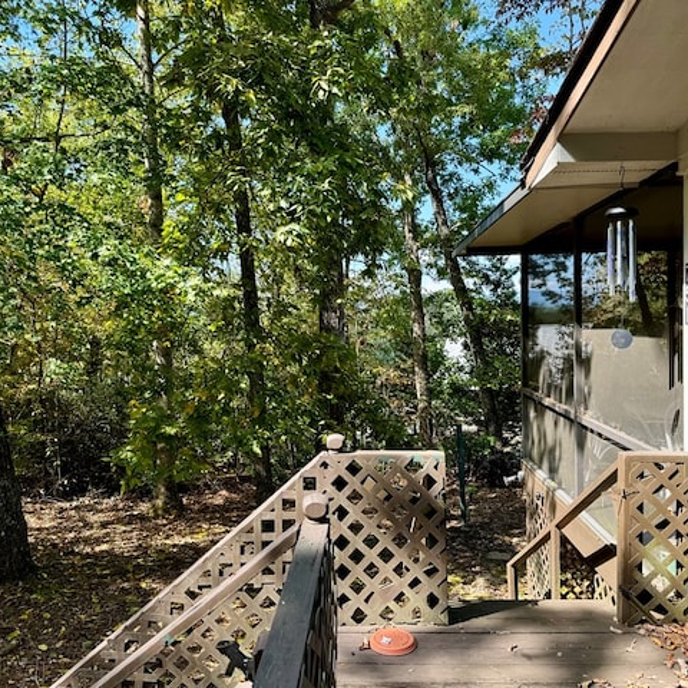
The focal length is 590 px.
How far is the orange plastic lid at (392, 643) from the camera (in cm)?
317.4
